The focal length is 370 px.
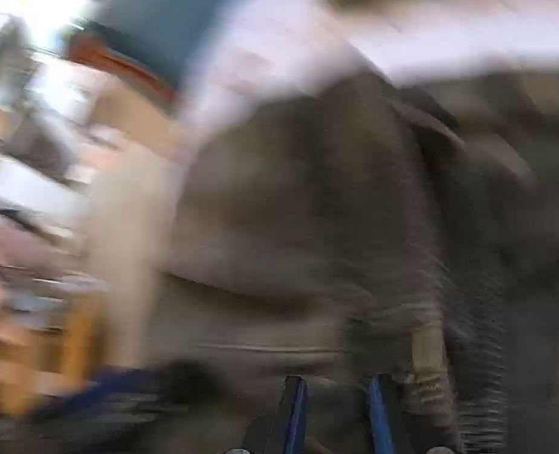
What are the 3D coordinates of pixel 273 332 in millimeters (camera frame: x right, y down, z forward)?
(-3, 49, 171)

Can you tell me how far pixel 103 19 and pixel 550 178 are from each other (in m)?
0.480

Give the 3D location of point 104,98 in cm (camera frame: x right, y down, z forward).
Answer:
(-38.5, -29.0, 71.3)

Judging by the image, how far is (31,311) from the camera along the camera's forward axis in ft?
3.756

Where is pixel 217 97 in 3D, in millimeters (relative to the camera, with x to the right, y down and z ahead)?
(-81, -163, 443)

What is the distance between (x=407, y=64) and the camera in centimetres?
28.4

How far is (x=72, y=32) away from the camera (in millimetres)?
366

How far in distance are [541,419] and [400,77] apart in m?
0.268

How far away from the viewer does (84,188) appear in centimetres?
215.2

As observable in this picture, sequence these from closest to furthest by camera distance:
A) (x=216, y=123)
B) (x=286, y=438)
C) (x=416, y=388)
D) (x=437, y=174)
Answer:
(x=286, y=438) < (x=416, y=388) < (x=437, y=174) < (x=216, y=123)

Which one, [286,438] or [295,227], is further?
[295,227]

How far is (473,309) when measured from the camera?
0.147m

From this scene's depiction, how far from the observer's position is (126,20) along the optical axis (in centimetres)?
39.1

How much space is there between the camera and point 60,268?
4.176 ft

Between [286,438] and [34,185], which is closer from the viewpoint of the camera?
[286,438]

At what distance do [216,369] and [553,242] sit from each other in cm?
18.0

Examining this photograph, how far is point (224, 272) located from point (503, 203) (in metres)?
0.149

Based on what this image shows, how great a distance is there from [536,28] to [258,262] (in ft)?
0.940

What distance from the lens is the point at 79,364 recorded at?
3.760ft

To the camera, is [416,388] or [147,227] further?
[147,227]

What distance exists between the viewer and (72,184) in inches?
82.93

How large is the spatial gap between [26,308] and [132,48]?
1134mm

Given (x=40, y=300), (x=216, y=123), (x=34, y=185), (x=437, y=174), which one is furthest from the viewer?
(x=34, y=185)
